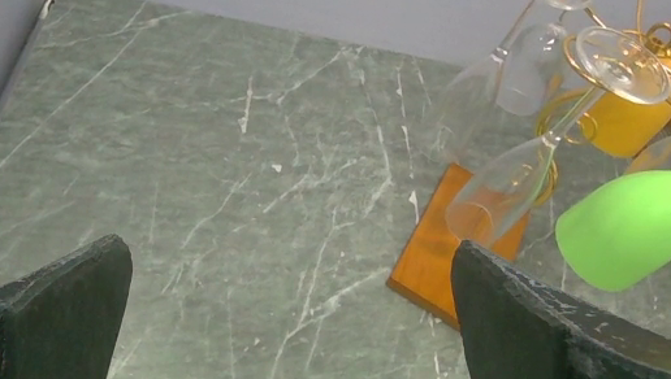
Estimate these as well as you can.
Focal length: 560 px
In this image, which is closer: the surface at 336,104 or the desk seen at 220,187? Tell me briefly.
Should be the desk seen at 220,187.
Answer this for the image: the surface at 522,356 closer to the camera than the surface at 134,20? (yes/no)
yes
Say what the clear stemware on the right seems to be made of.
It seems to be made of clear glass or a transparent plastic.
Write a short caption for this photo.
Glasses hanging over a marbled surface
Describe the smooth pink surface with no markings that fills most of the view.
The surface is not pink or unmarked; it is grey-green with pale, marble-like veins.
